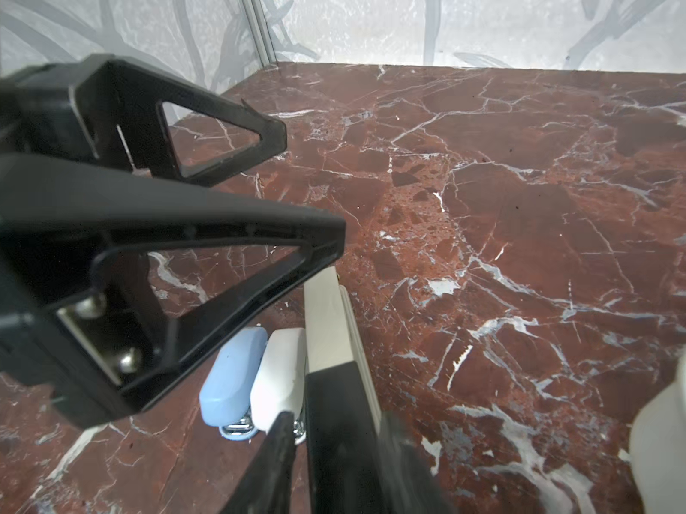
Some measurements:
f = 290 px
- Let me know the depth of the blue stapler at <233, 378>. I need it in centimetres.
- 16.0 centimetres.
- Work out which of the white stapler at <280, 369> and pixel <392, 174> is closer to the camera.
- The white stapler at <280, 369>.
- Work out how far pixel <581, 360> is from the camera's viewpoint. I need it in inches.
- 6.7 inches.
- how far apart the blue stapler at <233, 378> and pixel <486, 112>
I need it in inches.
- 15.0 inches.
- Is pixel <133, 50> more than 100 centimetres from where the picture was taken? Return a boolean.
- False
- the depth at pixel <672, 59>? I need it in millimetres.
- 359 millimetres.
